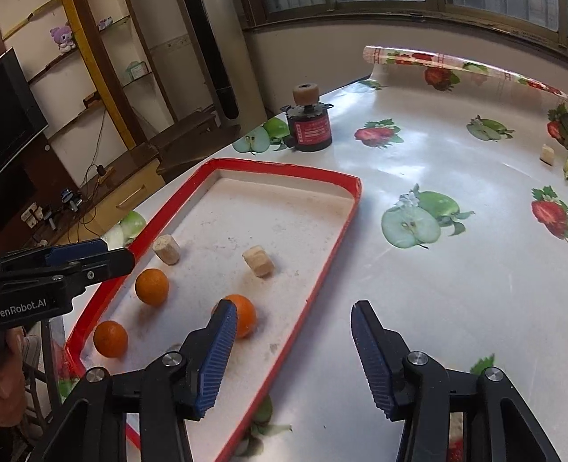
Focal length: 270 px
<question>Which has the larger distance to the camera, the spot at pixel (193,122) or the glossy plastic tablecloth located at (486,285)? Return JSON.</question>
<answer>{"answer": "spot at pixel (193,122)"}</answer>
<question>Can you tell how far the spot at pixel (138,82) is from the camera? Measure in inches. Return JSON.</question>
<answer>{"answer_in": 61.2}</answer>
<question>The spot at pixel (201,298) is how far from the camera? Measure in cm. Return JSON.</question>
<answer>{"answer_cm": 23.9}</answer>
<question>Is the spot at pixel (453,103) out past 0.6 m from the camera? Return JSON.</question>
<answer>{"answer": false}</answer>
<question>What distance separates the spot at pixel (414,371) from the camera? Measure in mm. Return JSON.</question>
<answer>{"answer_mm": 68}</answer>
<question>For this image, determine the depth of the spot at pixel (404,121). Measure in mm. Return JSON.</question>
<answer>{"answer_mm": 380}</answer>
